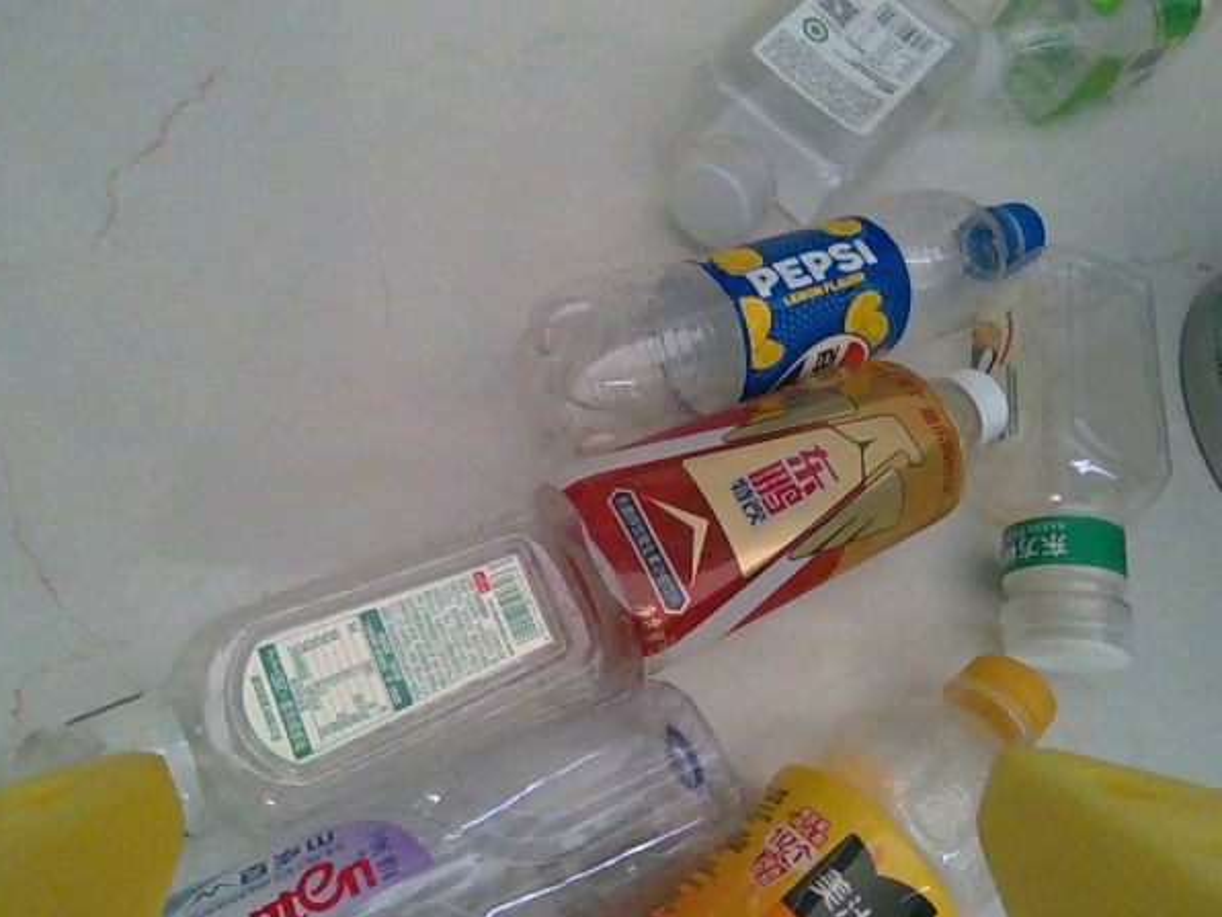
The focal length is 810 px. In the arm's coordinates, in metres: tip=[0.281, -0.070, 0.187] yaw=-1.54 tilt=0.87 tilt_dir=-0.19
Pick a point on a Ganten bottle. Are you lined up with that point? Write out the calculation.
Ganten bottle: pixel (423, 881)
Spot straight below the gripper: (461, 813)
Error right in the image ≈ -0.009 m
Error up in the image ≈ -0.016 m
Image right, in the arm's axes = (cos(yaw), sin(yaw)) = (cos(-1.54), sin(-1.54)) = (0.031, -1.000)
Image up, in the arm's axes = (-sin(yaw), cos(yaw)) = (1.000, 0.031)
Move = error right · image right + error up · image up = -0.009 · (0.031, -1.000) + (-0.016) · (1.000, 0.031) = (-0.016, 0.009) m
New position = tip + move = (0.281, -0.070) + (-0.016, 0.009) = (0.265, -0.061) m
Length of the move = √((-0.016)² + 0.009²) = 0.018 m
Lined up (within 0.02 m)? 0.018 < 0.02, so yes
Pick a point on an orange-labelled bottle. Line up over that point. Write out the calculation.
Orange-labelled bottle: pixel (810, 895)
Spot straight below the gripper: (461, 813)
Error right in the image ≈ 0.089 m
Error up in the image ≈ -0.022 m
Image right, in the arm's axes = (cos(yaw), sin(yaw)) = (cos(-1.54), sin(-1.54)) = (0.031, -1.000)
Image up, in the arm's axes = (-sin(yaw), cos(yaw)) = (1.000, 0.031)
Move = error right · image right + error up · image up = 0.089 · (0.031, -1.000) + (-0.022) · (1.000, 0.031) = (-0.019, -0.090) m
New position = tip + move = (0.281, -0.070) + (-0.019, -0.090) = (0.262, -0.160) m
Length of the move = √((-0.019)² + (-0.090)²) = 0.092 m
Already lined up (within 0.02 m)? 0.092 ≥ 0.02, so no
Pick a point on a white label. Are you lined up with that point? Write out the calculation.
White label: pixel (382, 667)
Spot straight below the gripper: (461, 813)
Error right in the image ≈ -0.023 m
Error up in the image ≈ 0.034 m
Image right, in the arm's axes = (cos(yaw), sin(yaw)) = (cos(-1.54), sin(-1.54)) = (0.031, -1.000)
Image up, in the arm's axes = (-sin(yaw), cos(yaw)) = (1.000, 0.031)
Move = error right · image right + error up · image up = -0.023 · (0.031, -1.000) + 0.034 · (1.000, 0.031) = (0.033, 0.024) m
New position = tip + move = (0.281, -0.070) + (0.033, 0.024) = (0.314, -0.046) m
Length of the move = √(0.033² + 0.024²) = 0.041 m
Lined up (within 0.02 m)? 0.041 ≥ 0.02, so no
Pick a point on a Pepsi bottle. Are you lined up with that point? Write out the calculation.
Pepsi bottle: pixel (792, 308)
Spot straight below the gripper: (461, 813)
Error right in the image ≈ 0.102 m
Error up in the image ≈ 0.156 m
Image right, in the arm's axes = (cos(yaw), sin(yaw)) = (cos(-1.54), sin(-1.54)) = (0.031, -1.000)
Image up, in the arm's axes = (-sin(yaw), cos(yaw)) = (1.000, 0.031)
Move = error right · image right + error up · image up = 0.102 · (0.031, -1.000) + 0.156 · (1.000, 0.031) = (0.159, -0.097) m
New position = tip + move = (0.281, -0.070) + (0.159, -0.097) = (0.440, -0.167) m
Length of the move = √(0.159² + (-0.097)²) = 0.186 m
Lined up (within 0.02 m)? 0.186 ≥ 0.02, so no
